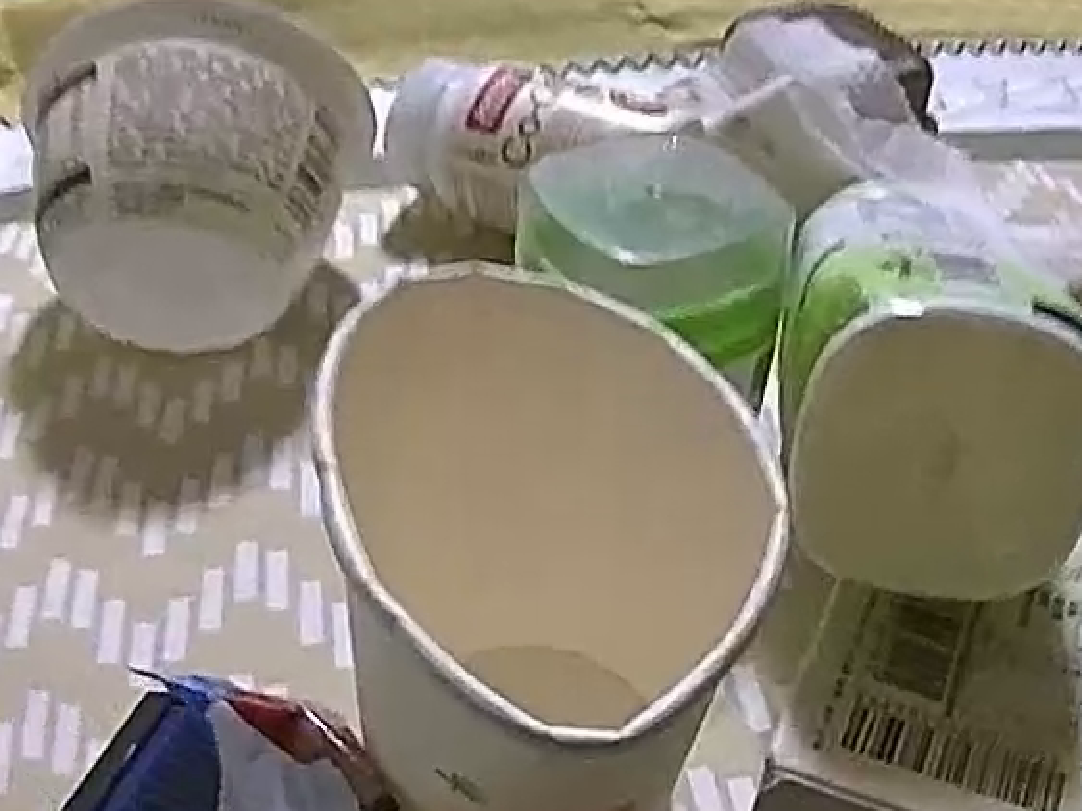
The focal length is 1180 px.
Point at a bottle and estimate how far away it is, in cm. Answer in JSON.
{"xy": [462, 125], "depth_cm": 31.6}
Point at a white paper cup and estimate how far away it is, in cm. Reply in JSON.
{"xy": [548, 498], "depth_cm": 18.1}
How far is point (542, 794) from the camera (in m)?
0.142
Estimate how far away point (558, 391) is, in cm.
17.9
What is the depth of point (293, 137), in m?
0.262
